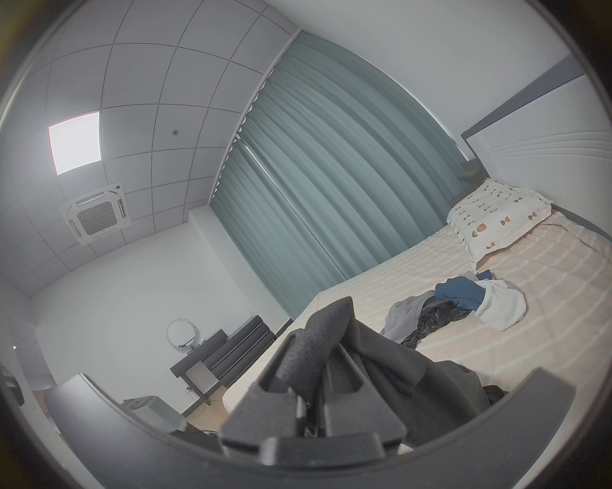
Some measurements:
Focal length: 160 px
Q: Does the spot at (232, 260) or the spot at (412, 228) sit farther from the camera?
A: The spot at (232, 260)
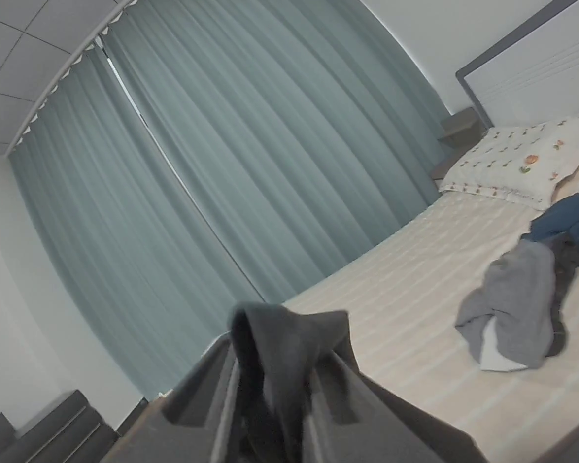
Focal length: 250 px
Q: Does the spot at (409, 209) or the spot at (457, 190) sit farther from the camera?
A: The spot at (409, 209)
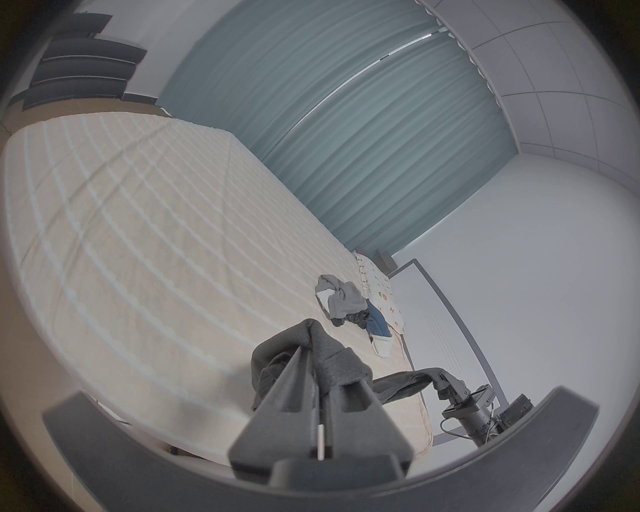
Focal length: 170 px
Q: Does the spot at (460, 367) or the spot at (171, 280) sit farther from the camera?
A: The spot at (460, 367)
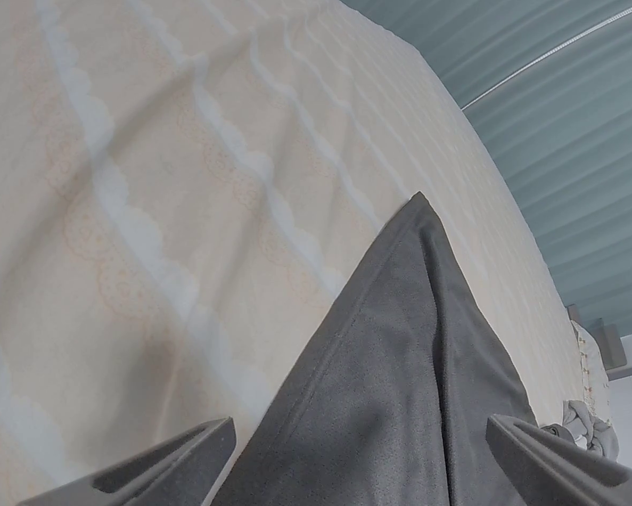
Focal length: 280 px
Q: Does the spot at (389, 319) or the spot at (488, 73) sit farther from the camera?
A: The spot at (488, 73)
